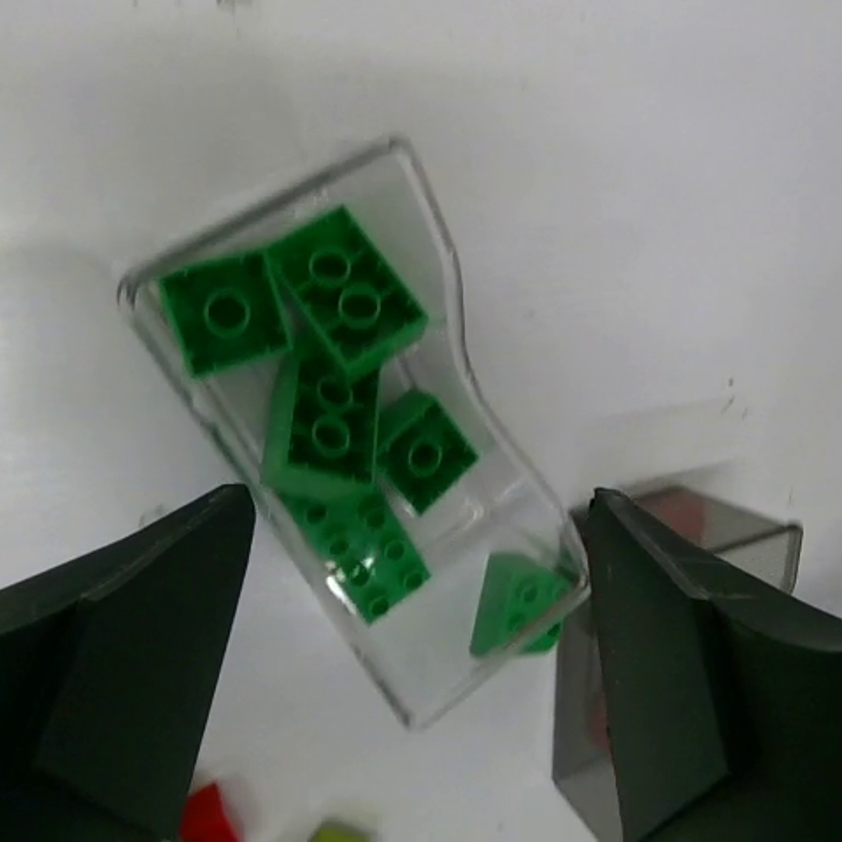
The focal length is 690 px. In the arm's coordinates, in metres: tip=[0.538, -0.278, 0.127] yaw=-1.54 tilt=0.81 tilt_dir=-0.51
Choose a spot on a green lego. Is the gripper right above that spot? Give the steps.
Green lego: pixel (360, 311)
Spot straight below the gripper: (300, 434)
Error right in the image: about 0.019 m
Error up in the image: about 0.037 m
Image right, in the arm's axes = (cos(yaw), sin(yaw)) = (cos(-1.54), sin(-1.54)) = (0.031, -1.000)
Image up, in the arm's axes = (-sin(yaw), cos(yaw)) = (1.000, 0.031)
Move = error right * image right + error up * image up = 0.019 * (0.031, -1.000) + 0.037 * (1.000, 0.031) = (0.038, -0.018) m
Goal = tip + move = (0.538, -0.278) + (0.038, -0.018) = (0.576, -0.296) m
Length of the move = sqrt(0.038^2 + (-0.018)^2) = 0.042 m
Lined up (within 0.02 m)? 0.042 >= 0.02, so no
